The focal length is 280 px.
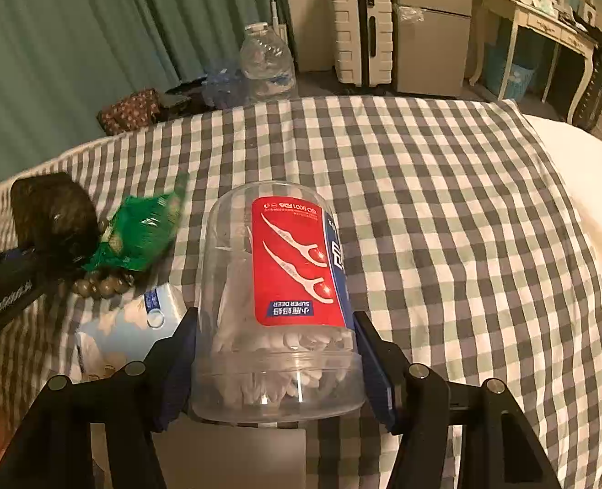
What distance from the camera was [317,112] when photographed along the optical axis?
19.2 centimetres

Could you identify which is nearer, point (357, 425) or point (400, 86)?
point (357, 425)

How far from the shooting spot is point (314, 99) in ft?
0.649

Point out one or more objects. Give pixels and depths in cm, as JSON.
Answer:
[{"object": "green packet", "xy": [141, 231], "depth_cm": 13.7}, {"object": "red label", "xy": [282, 300], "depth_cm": 9.1}, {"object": "beads", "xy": [104, 286], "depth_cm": 13.9}, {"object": "bedspread", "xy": [438, 231], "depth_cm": 14.2}, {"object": "sunglasses", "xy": [49, 213], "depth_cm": 10.4}, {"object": "tissue pack", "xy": [127, 327], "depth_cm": 11.5}]

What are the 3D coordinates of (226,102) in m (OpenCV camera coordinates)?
(-0.356, -0.700, 1.224)

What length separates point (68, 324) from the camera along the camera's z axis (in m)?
0.137

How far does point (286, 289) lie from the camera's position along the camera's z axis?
9.3 centimetres

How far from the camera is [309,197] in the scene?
122 mm

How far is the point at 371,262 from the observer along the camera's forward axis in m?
0.139

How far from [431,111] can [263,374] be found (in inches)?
8.37

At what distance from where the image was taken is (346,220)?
0.153 m

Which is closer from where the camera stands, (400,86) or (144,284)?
(144,284)

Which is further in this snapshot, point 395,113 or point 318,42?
point 318,42

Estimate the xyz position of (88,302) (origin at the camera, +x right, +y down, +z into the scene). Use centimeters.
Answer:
(-13.9, 3.9, 14.5)

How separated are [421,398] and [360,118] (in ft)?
0.596

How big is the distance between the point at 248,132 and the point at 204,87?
1.276 meters

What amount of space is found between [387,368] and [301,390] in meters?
0.027

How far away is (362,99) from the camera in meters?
0.195
